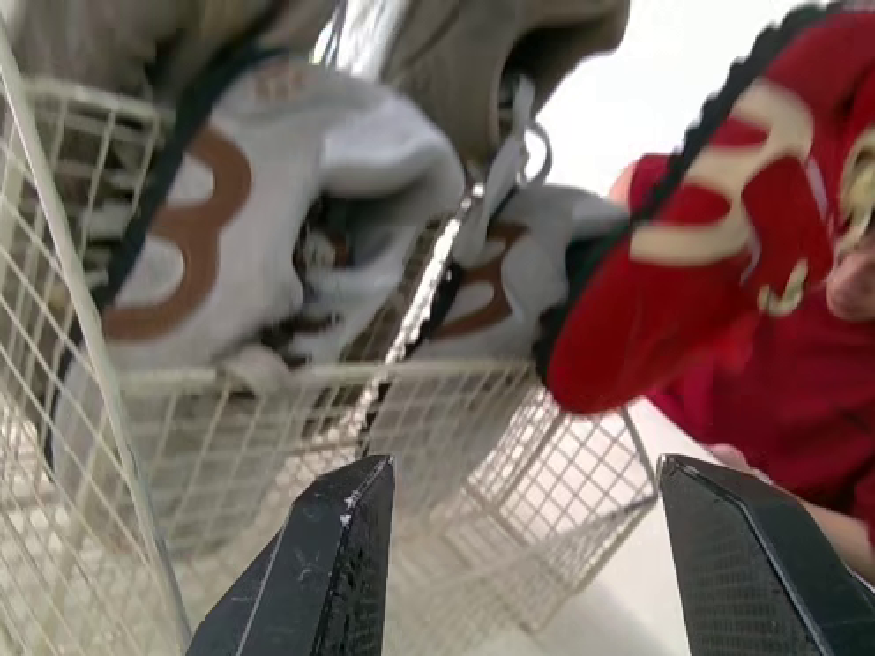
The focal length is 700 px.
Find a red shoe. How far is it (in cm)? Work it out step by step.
Position in the image: (743, 219)
Edges: (678, 153), (816, 283)
Apparent span = sqrt((816 - 678)^2 + (283 - 153)^2) = 190 px
Actual span: about 6.6 cm
Distance = focal length * actual span / apparent span = 700 * 6.6 / 190 = 24.3 cm
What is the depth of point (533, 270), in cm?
28.0
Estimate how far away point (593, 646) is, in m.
0.397
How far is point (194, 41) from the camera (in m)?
0.193
